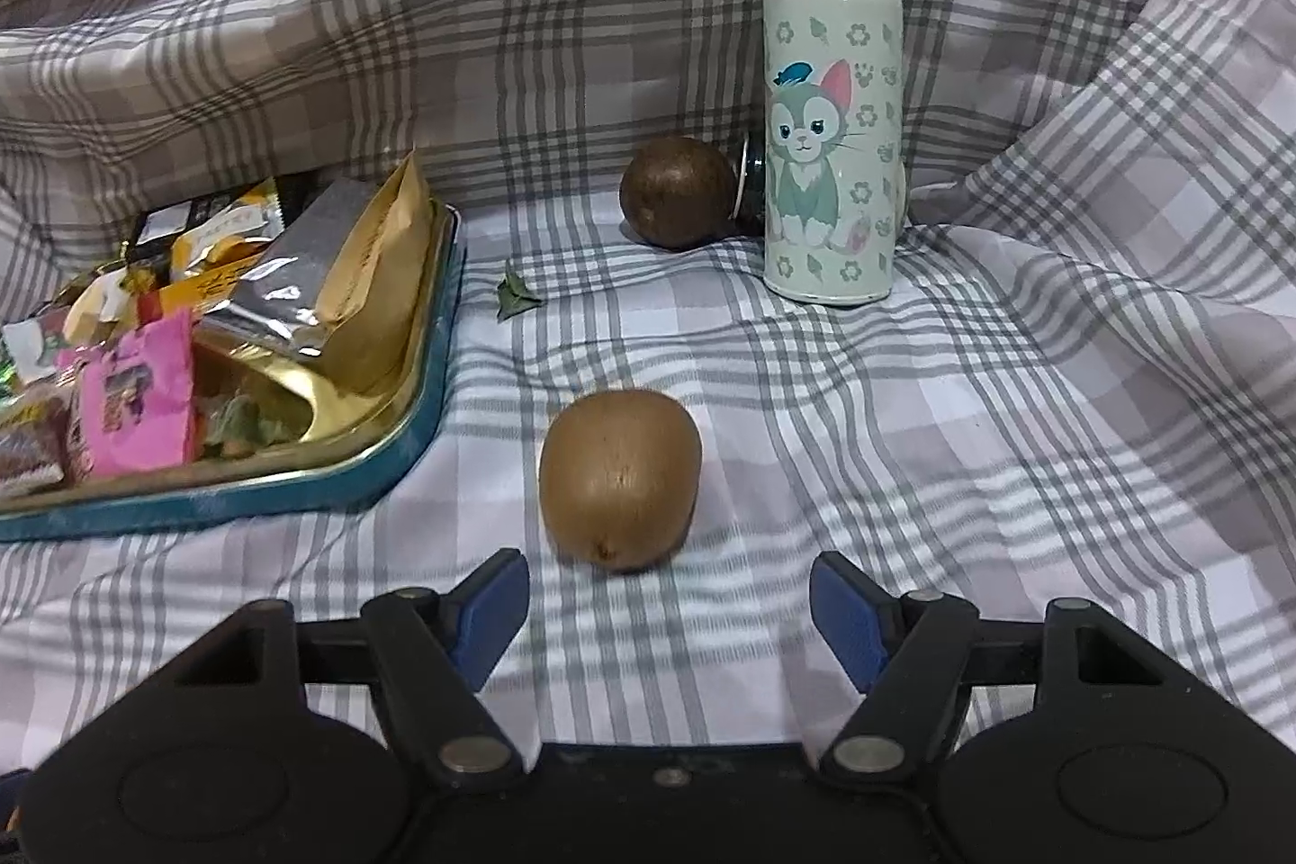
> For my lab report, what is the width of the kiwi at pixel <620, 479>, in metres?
Probably around 0.049 m.
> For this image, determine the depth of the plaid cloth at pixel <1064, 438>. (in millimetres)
The depth is 246 mm.
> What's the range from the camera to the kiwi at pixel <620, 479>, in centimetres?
Depth: 19.4 cm.
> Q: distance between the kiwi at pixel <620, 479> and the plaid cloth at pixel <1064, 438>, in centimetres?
~18.4 cm
